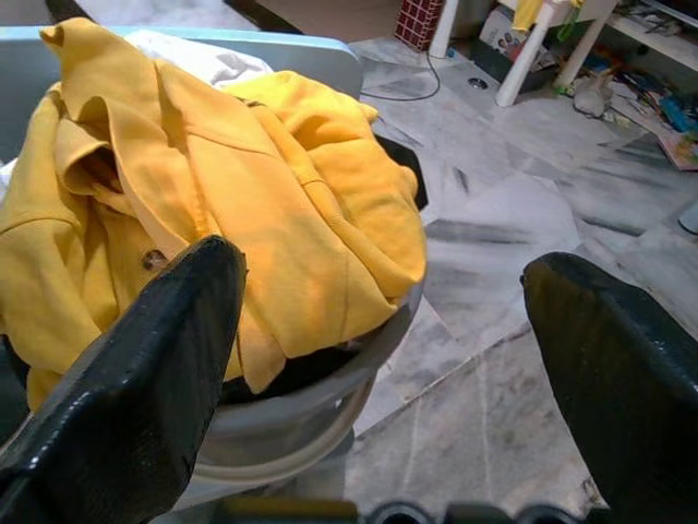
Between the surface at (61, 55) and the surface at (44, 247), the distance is 13.6 cm.
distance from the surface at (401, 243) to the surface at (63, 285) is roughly 18.0 cm
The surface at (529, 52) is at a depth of 153.3 cm.
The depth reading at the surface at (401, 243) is 26.1 cm.
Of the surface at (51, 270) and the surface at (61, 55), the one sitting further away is the surface at (61, 55).
